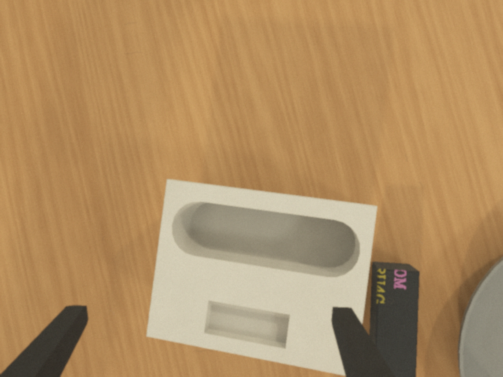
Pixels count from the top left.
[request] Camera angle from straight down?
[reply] Roughly 10 deg.
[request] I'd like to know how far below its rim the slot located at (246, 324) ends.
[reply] Roughly 0.008 m.
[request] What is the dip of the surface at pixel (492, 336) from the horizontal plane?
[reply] Roughly 0 deg.
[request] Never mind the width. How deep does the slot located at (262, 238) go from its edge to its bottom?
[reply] Roughly 0.031 m.
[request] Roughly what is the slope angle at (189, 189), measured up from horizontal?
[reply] Roughly 0 deg.
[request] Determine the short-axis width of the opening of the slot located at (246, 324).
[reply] Roughly 0.017 m.
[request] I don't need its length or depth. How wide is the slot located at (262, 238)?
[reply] Roughly 0.028 m.
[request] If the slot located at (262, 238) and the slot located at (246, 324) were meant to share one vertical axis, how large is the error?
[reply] Roughly 0.043 m.
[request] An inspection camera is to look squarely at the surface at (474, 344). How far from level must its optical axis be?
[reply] Roughly 61 deg.
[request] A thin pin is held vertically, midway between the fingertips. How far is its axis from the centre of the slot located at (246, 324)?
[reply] Roughly 0.028 m.
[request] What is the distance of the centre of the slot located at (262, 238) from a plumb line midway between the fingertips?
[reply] Roughly 0.015 m.
